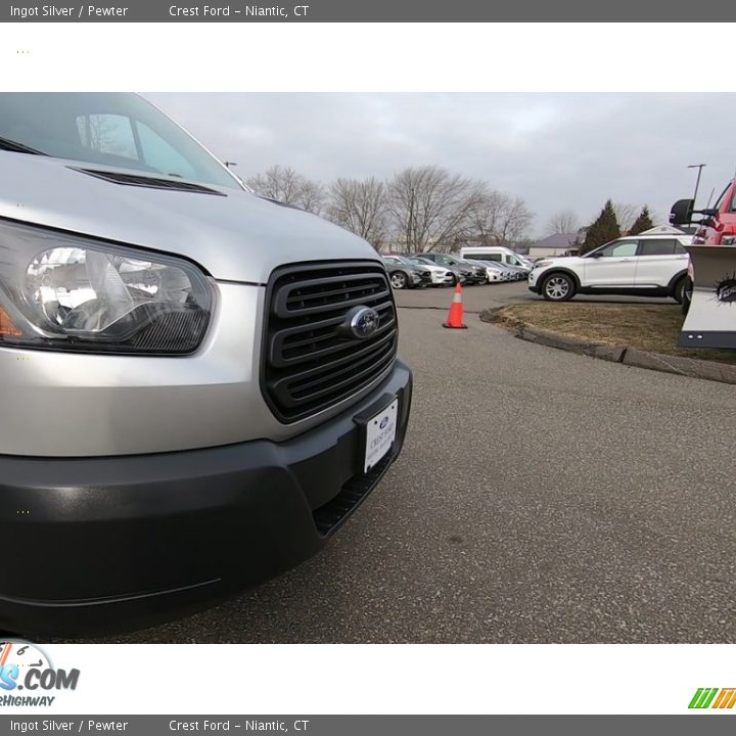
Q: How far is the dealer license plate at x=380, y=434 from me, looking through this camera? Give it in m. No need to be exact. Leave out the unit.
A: 1.73
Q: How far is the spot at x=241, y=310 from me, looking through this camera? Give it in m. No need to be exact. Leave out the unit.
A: 1.26
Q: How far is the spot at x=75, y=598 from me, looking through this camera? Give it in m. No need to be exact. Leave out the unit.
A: 1.15
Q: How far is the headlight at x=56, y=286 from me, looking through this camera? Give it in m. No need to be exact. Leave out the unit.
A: 1.16
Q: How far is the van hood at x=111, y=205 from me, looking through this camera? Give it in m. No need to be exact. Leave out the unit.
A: 1.25
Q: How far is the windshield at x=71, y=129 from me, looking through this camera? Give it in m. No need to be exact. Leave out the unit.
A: 1.87
